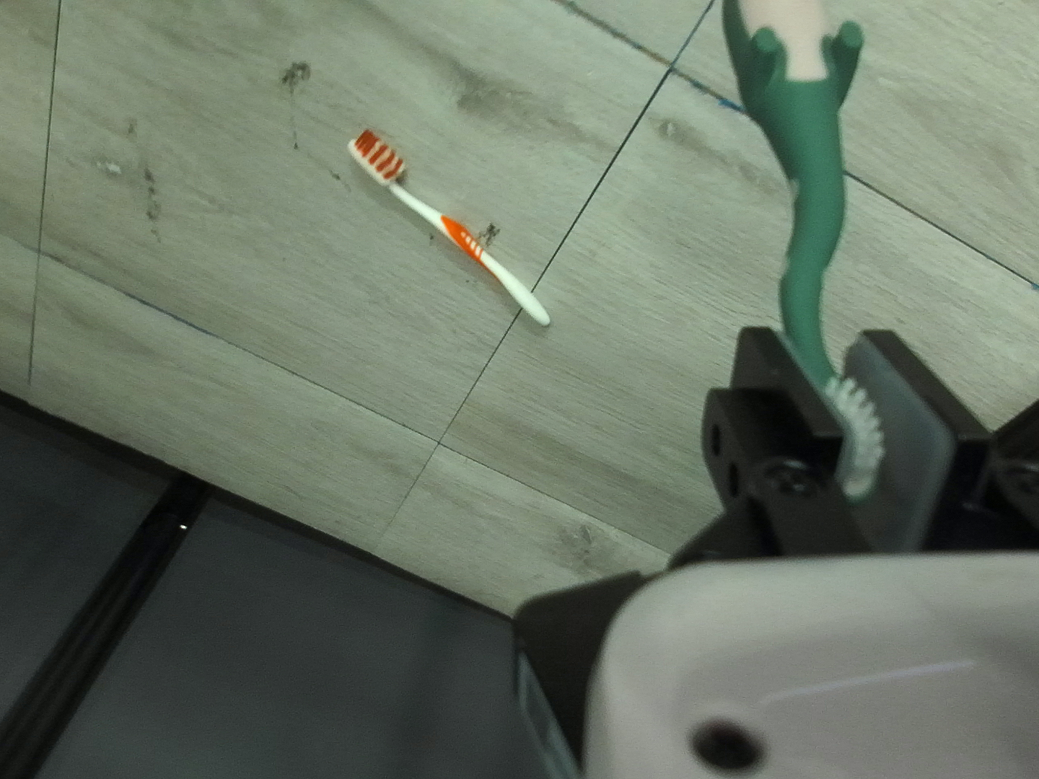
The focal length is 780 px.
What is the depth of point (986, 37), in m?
0.36
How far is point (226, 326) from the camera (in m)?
0.55
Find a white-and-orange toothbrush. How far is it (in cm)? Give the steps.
Location: (373, 152)
Edge pixels: (357, 138), (544, 325)
Size in the image = sqrt((544 - 357)^2 + (325 - 138)^2) = 264 px
Physical size: about 15.6 cm
Depth = focal length * physical size / size in the image = 780 * 15.6 / 264 = 46.1 cm
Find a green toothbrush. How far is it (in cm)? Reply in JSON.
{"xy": [791, 60], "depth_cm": 13.7}
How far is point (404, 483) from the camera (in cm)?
61.4
